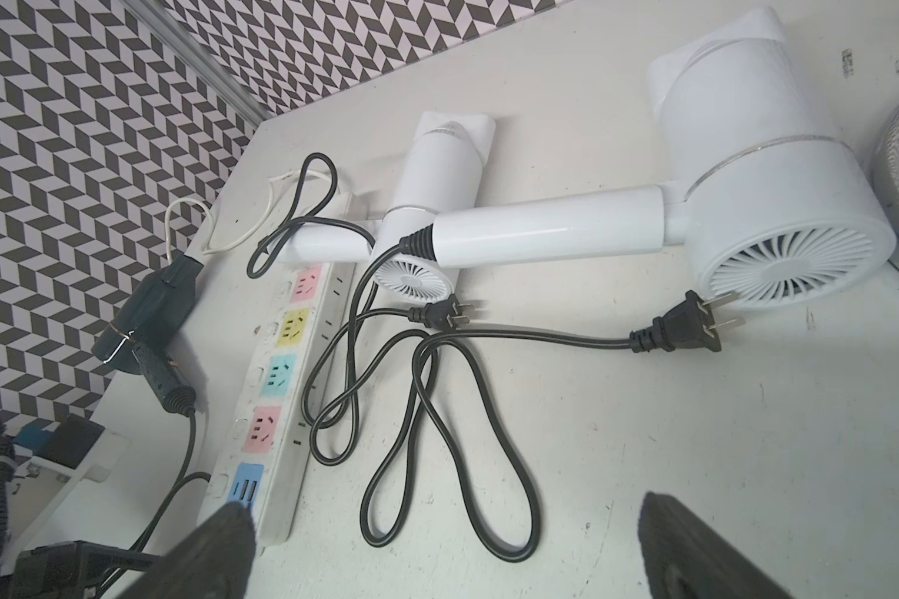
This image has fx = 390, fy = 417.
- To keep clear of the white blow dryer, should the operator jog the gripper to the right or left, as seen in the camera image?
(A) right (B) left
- (B) left
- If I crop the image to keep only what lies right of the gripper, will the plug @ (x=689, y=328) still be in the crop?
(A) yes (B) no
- (A) yes
